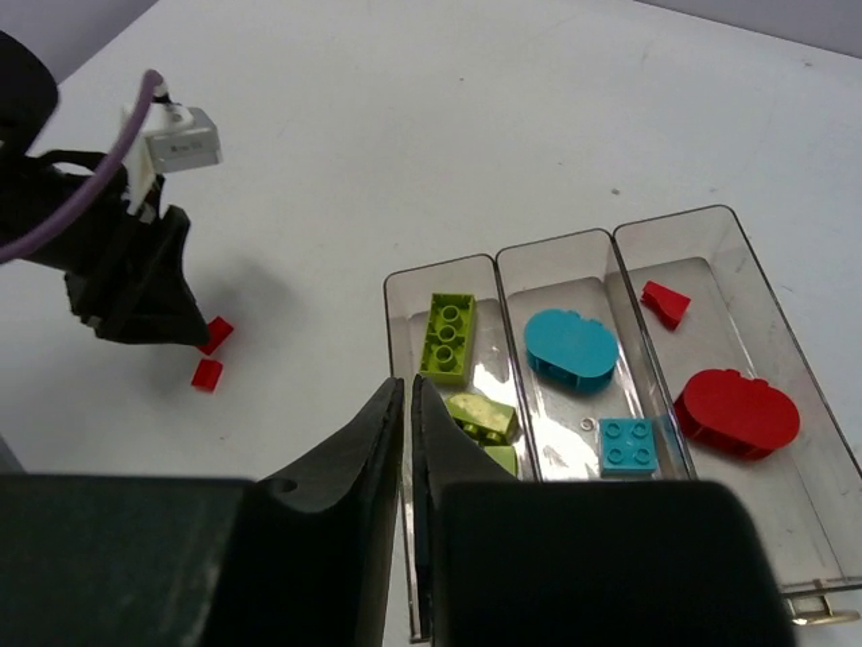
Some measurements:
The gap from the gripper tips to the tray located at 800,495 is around 0.290 metres.
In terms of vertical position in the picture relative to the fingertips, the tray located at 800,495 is further down.
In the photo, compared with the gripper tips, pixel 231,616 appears lower.
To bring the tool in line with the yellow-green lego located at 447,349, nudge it right.
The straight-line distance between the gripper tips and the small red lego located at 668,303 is 0.279 metres.
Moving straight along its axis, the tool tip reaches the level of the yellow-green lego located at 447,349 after 0.147 metres.
